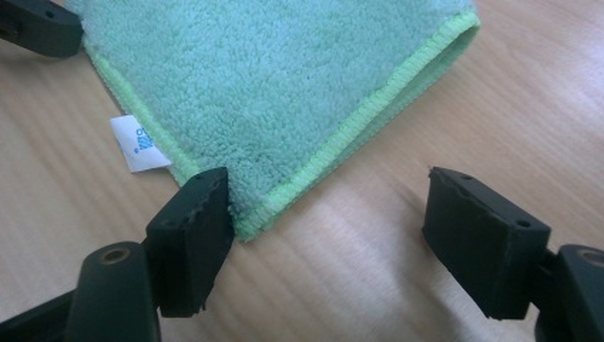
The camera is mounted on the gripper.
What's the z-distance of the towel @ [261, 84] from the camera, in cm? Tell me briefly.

The towel @ [261, 84] has a depth from the camera of 11.2 cm.

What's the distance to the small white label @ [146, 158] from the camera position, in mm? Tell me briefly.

Along the camera's viewing axis, the small white label @ [146, 158] is 112 mm out.

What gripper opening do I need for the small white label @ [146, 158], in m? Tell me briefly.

The width across the small white label @ [146, 158] works out to 0.011 m.

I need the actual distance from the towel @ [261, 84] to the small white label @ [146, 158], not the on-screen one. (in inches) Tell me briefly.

The towel @ [261, 84] and the small white label @ [146, 158] sit about 2.0 in from each other.

